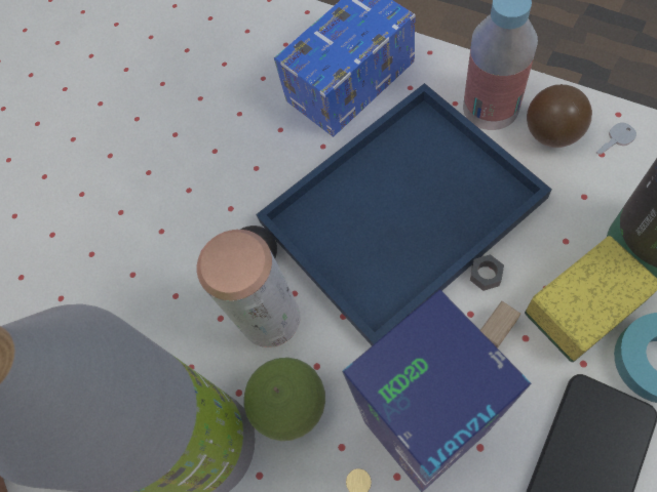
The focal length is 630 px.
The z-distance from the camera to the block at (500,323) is 505mm.
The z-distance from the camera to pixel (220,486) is 468mm.
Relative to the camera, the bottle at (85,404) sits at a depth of 275mm.
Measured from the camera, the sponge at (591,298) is 487mm away.
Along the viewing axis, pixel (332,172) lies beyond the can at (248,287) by 180mm.
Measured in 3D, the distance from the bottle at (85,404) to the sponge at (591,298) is 377mm.
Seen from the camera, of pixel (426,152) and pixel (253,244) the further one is pixel (426,152).
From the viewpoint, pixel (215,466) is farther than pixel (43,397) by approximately 166mm.
